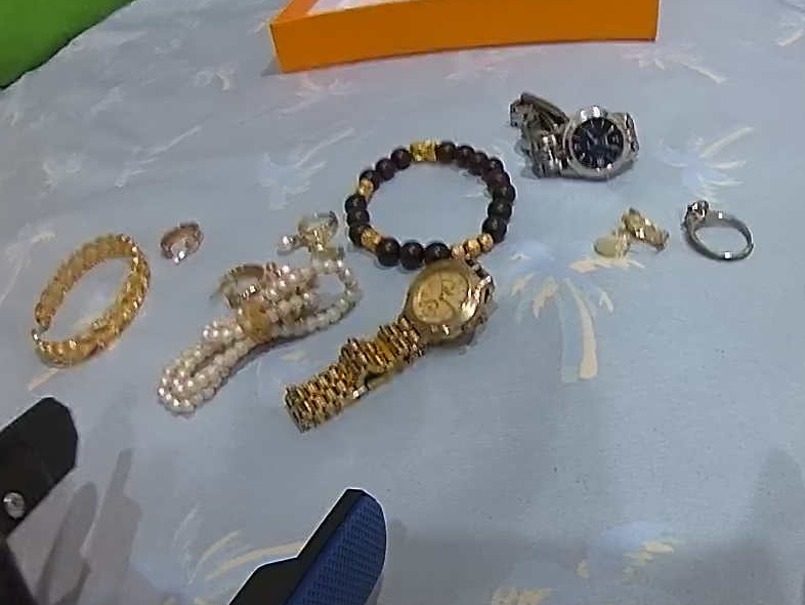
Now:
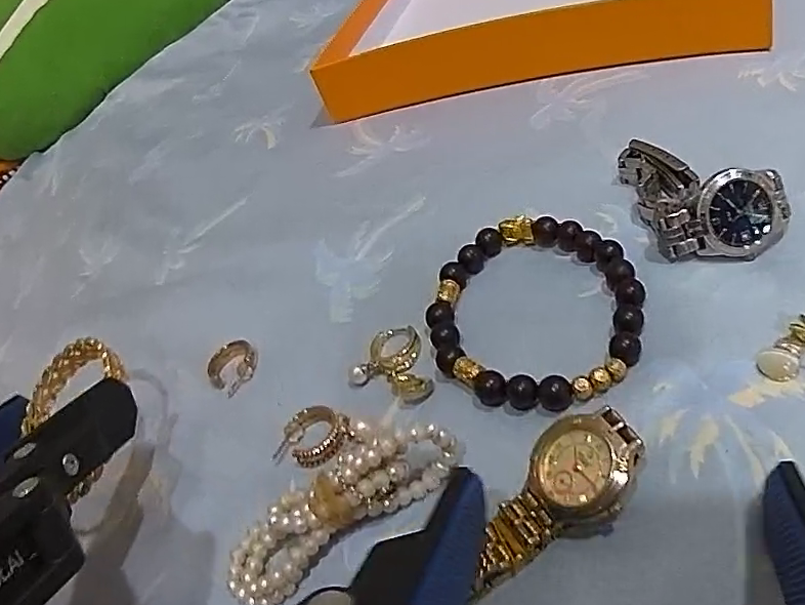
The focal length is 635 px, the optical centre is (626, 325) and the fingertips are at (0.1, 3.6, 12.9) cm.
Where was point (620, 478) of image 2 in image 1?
[472, 302]
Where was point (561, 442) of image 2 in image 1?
[432, 280]
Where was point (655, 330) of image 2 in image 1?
[520, 221]
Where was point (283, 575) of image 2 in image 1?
[207, 378]
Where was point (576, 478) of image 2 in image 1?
[440, 304]
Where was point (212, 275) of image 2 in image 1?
[168, 179]
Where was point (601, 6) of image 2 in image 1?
out of view
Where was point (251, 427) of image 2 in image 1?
[193, 282]
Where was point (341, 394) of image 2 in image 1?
[270, 258]
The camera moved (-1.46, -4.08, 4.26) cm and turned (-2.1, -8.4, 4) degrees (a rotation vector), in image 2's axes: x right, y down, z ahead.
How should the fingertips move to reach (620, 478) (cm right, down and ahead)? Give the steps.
In image 1: (472, 302)
Lens distortion: small
Without the rotation = (472, 302) rotated by (2.1, 8.4, -4) degrees = (566, 287)
Disparity in y = 287 - 478 = -191 px
Pixels from centre = 287 - 325 = -38 px
Depth = (focal length * move down - pixels from centre * move ahead) / disparity = (635 * (-4.08) - (-38) * 4.26) / (-191) = (-2590.8 - (-161.88)) / (-191) = -2428.92 / (-191) = 12.7 cm
Right of the camera = (x - centre x) * depth / focal length = (620 - 626) * 12.7 / 635 = -0.1 cm
Down from the camera = (y - centre y) * depth / focal length = (478 - 325) * 12.7 / 635 = 3.1 cm
Offset = (right, down, depth) - fingertips = (-0.1, 3.1, 12.7) - (0.1, 3.6, 12.9) = (-0.2, -0.5, -0.2) cm
Between the fingers? yes
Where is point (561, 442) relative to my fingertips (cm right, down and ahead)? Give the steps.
In image 1: (432, 280)
Lens distortion: small
Without the rotation = (432, 280) rotated by (2.1, 8.4, -4) degrees = (526, 268)
Disparity in y = 268 - 442 = -174 px
Pixels from centre = 268 - 325 = -57 px
Depth = (focal length * move down - pixels from centre * move ahead) / disparity = (635 * (-4.08) - (-57) * 4.26) / (-174) = (-2590.8 - (-242.82)) / (-174) = -2347.98 / (-174) = 13.5 cm
Right of the camera = (x - centre x) * depth / focal length = (561 - 626) * 13.5 / 635 = -1.4 cm
Down from the camera = (y - centre y) * depth / focal length = (442 - 325) * 13.5 / 635 = 2.5 cm
Offset = (right, down, depth) - fingertips = (-1.4, 2.5, 13.5) - (0.1, 3.6, 12.9) = (-1.5, -1.1, 0.6) cm
Between the fingers? maybe
